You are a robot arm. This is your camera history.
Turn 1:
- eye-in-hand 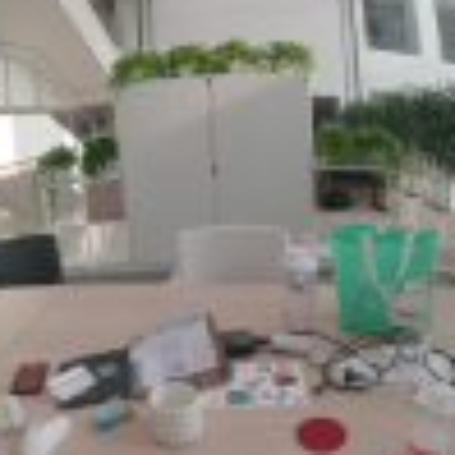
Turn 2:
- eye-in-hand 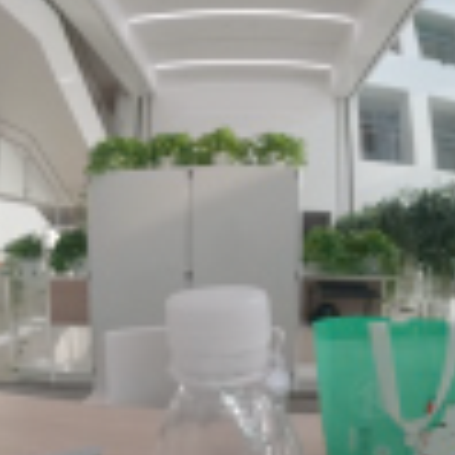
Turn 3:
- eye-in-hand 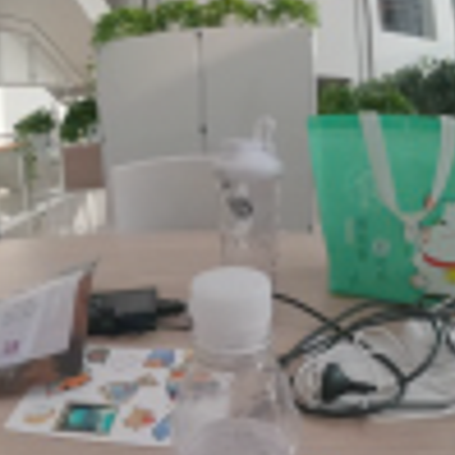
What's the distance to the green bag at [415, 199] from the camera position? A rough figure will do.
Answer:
0.5m from the camera.
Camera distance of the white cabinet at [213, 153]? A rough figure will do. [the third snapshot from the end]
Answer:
Estimated at 3.1m.
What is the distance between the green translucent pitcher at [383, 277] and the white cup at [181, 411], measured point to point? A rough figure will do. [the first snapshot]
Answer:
Estimated: 0.6m.
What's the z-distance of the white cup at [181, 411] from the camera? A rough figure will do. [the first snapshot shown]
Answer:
That's 0.6m.
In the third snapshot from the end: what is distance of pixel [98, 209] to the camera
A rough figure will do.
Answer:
It's roughly 3.4m from the lens.
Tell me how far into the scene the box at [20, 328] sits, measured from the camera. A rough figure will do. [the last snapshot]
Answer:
Maybe 0.4m.
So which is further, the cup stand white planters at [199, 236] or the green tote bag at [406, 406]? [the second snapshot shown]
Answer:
The cup stand white planters lies farther out.
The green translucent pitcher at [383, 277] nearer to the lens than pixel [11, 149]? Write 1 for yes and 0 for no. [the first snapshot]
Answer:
1
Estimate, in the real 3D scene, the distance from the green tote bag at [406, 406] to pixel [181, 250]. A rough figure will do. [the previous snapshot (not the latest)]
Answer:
Just about 2.4m.
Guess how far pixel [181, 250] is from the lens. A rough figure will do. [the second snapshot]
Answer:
Pixel [181, 250] sits about 2.8m away.
